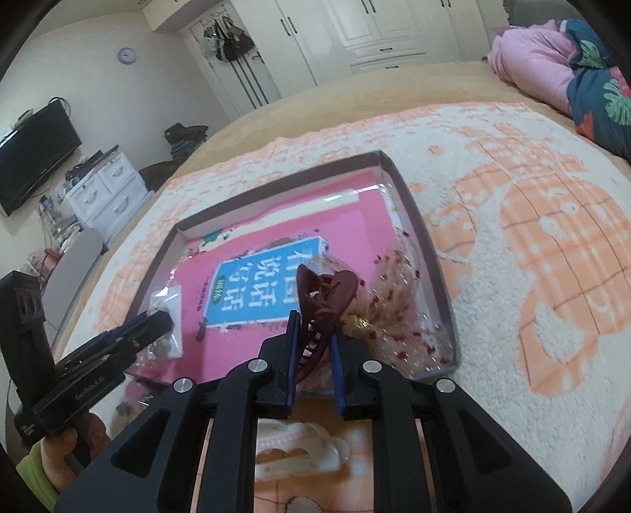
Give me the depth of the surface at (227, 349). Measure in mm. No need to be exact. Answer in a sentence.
The surface at (227, 349) sits about 182mm away.
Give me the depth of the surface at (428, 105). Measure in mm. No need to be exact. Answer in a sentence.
The surface at (428, 105) sits about 401mm away.
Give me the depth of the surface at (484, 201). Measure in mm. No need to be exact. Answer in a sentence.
The surface at (484, 201) sits about 179mm away.
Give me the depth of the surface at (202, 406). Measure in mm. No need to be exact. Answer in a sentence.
The surface at (202, 406) sits about 61mm away.
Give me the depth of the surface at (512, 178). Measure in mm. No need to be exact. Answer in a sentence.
The surface at (512, 178) sits about 182mm away.
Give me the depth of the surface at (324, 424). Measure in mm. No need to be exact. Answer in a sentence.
The surface at (324, 424) sits about 122mm away.
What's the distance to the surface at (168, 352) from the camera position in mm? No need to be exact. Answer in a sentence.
The depth is 173mm.
